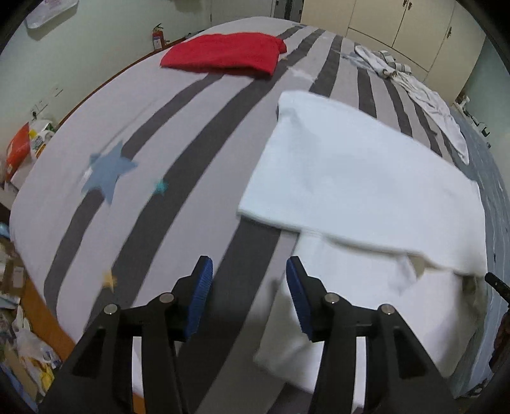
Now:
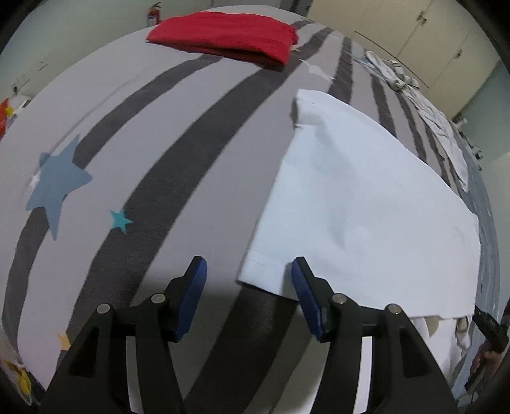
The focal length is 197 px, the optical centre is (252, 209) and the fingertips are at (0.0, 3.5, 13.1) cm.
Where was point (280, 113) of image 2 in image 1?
[268, 112]
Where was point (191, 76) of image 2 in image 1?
[200, 93]
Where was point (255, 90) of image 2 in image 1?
[247, 99]
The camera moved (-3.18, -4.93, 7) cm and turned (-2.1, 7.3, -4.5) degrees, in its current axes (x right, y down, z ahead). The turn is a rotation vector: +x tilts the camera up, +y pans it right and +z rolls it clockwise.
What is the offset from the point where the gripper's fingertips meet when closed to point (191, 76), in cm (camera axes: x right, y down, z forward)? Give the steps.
In image 1: (200, 93)
Lens distortion: too large to triangulate
Depth ≈ 20.3 cm
Right of the camera ≈ -7.9 cm
Down from the camera ≈ -17.3 cm
Offset = (right, down, depth) - fingertips = (-7.9, -17.3, 20.3) - (0.0, 3.5, 13.1) = (-7.9, -20.8, 7.2) cm
If I closed now, would that point be between the fingertips? no
